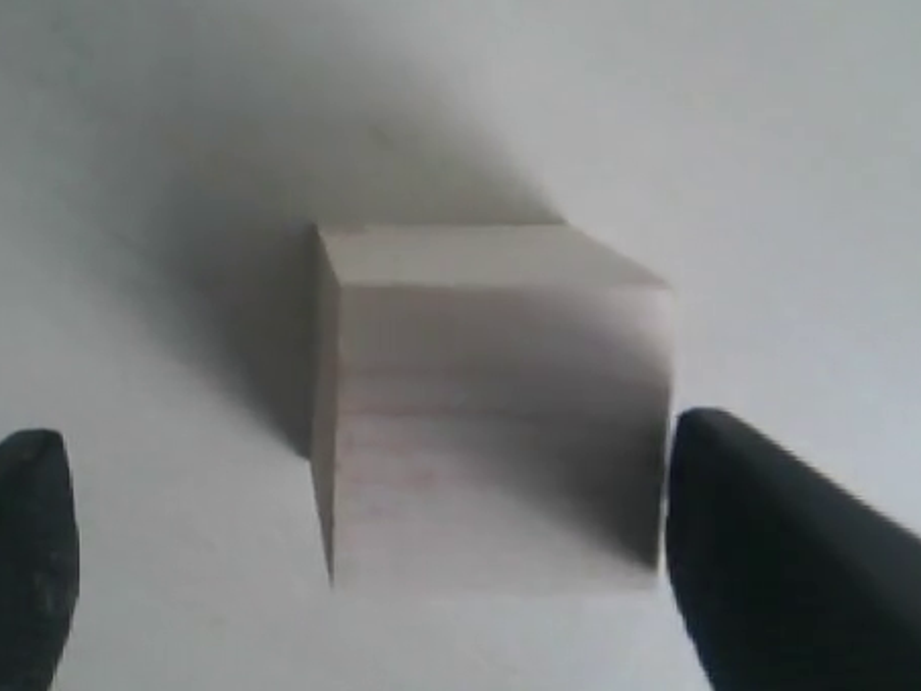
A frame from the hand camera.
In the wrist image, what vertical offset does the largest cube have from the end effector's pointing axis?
Up by 1.1 cm.
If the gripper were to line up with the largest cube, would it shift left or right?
Right.
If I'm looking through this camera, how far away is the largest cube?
11.3 cm.
